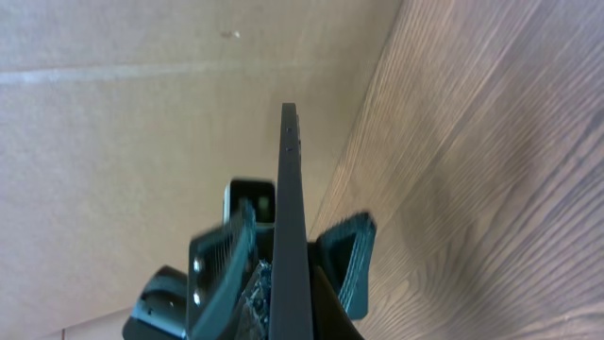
In camera coordinates, the spot at (581, 69) has a depth of 10.0 inches.
Along the camera's viewing axis, the spot at (200, 87) is 15.3 inches out.
In the real scene, the spot at (268, 147) and the spot at (470, 271) are separated by 13.7 inches, point to point.
Measured from the camera, the spot at (346, 157) sits behind the spot at (268, 147) by 3.6 inches.
The spot at (571, 26) appears at a camera distance of 10.0 inches.
From the spot at (346, 157) to the spot at (200, 87) it is 12.8 inches.
From where the picture was taken, the spot at (148, 159) is about 17.5 inches away.
